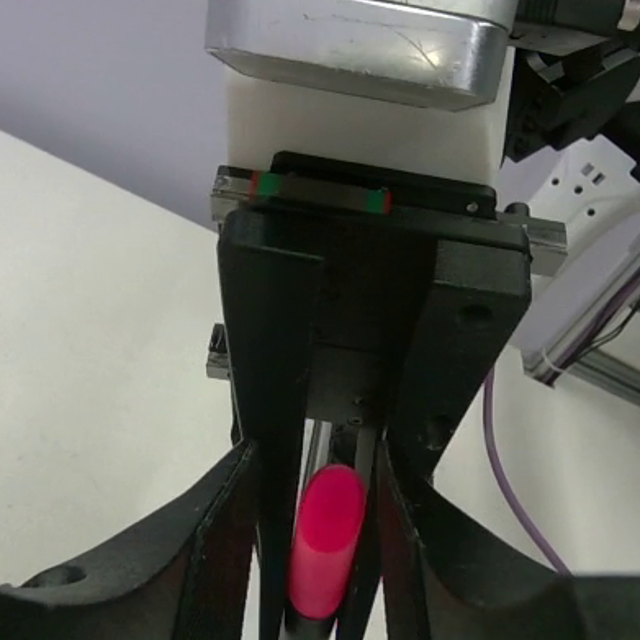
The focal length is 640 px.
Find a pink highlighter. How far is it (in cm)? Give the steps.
Position in the image: (329, 519)
Edge pixels: (289, 577), (344, 591)
Size in the image = √((344 - 289)² + (591 - 577)²) = 57 px
True size ≈ 1.4 cm
Depth = focal length · true size / size in the image = 640 · 1.4 / 57 = 15.7 cm
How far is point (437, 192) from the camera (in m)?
0.137
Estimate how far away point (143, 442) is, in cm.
50.8
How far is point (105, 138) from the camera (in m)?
0.731
